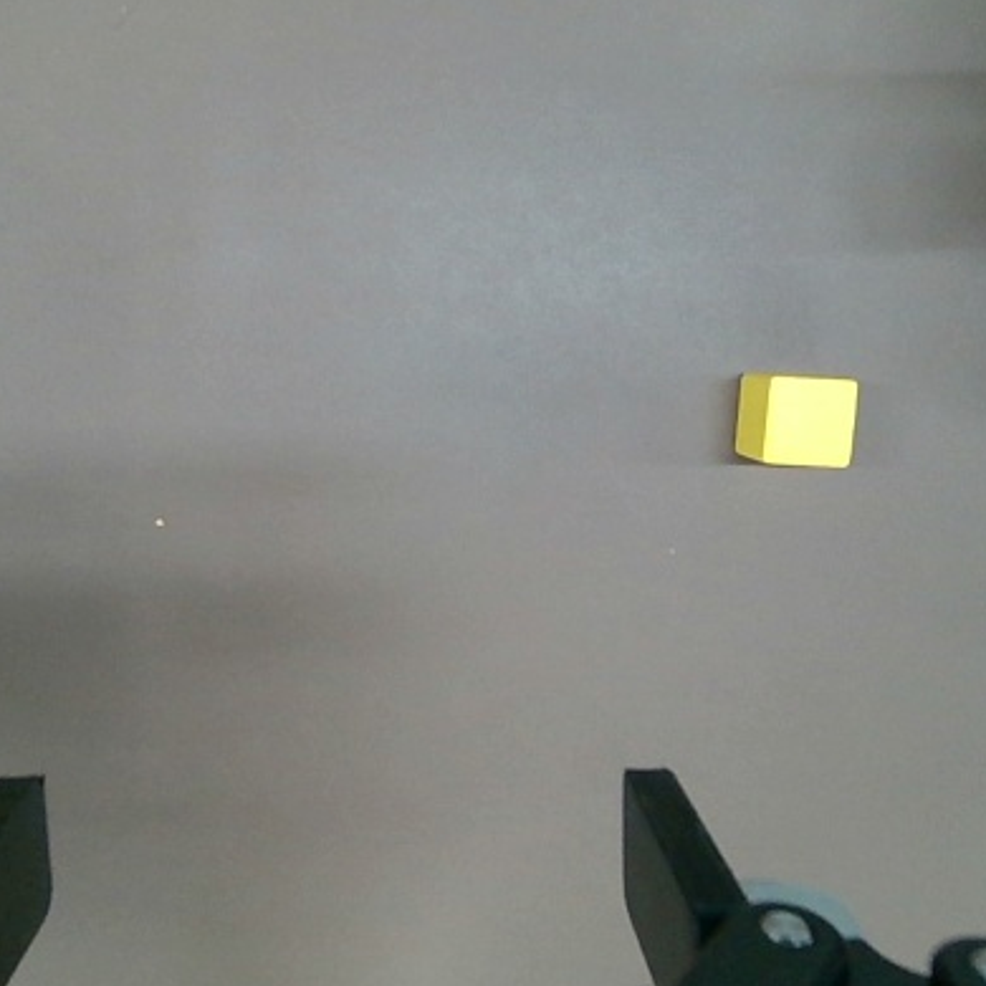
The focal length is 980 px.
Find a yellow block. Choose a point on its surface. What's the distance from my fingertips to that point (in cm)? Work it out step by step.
Where the fingertips would meet: pixel (336, 790), depth ≈ 16.4 cm
Yellow block: pixel (795, 418), depth ≈ 54.4 cm
Ahead = object depth − fingertip depth = 54.4 − 16.4 = 38.0 cm
Right of the fingertips ≈ 23.1 cm
Down from the fingertips ≈ -6.8 cm
Total distance = √(ahead² + right² + down²) = √(38.0² + 23.1² + (-6.8)²) = 45.0 cm
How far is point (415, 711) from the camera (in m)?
0.604
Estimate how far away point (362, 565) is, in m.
0.596
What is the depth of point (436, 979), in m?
0.622
